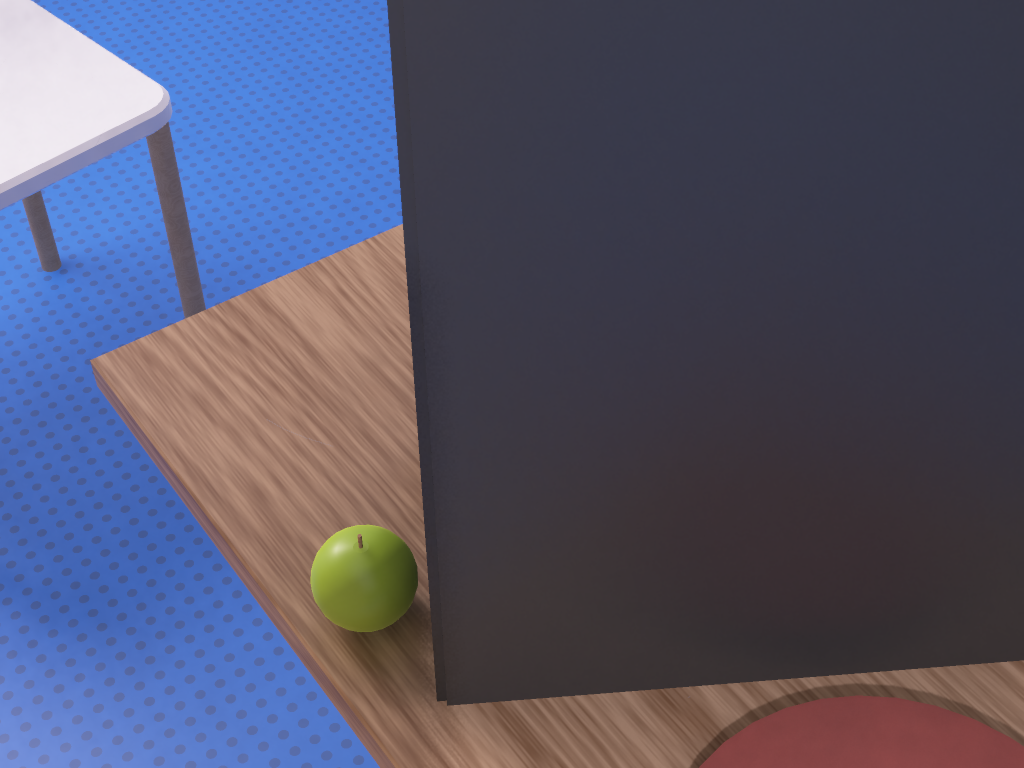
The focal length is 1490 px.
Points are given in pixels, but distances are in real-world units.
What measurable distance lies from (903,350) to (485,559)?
237 millimetres

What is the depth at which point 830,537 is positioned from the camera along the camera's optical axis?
0.783m

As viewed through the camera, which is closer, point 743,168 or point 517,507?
point 743,168

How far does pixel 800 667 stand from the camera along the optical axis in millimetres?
866

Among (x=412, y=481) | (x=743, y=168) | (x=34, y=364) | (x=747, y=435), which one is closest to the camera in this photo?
(x=743, y=168)

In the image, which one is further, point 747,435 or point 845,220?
point 747,435

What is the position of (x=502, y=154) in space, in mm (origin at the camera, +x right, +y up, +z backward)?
(-4, 91, -592)

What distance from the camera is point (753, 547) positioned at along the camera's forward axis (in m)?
0.783

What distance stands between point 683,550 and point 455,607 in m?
0.126

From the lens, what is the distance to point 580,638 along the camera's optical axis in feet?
2.713

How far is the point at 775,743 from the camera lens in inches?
32.52

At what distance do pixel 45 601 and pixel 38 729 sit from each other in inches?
6.84

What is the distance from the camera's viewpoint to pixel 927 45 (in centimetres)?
57.4

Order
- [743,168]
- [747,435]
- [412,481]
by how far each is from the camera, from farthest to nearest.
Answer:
[412,481] > [747,435] > [743,168]

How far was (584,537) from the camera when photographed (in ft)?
2.510

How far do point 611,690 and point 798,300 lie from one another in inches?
12.00

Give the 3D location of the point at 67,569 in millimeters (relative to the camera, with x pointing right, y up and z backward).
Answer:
(-525, -219, -1755)

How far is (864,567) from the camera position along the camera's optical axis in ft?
2.639

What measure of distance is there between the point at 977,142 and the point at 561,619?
34.7cm

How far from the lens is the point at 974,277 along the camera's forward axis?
66.2 centimetres

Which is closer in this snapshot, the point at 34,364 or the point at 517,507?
the point at 517,507

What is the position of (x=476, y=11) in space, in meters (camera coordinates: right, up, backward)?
(-0.013, 0.137, -0.546)

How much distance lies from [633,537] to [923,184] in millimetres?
245
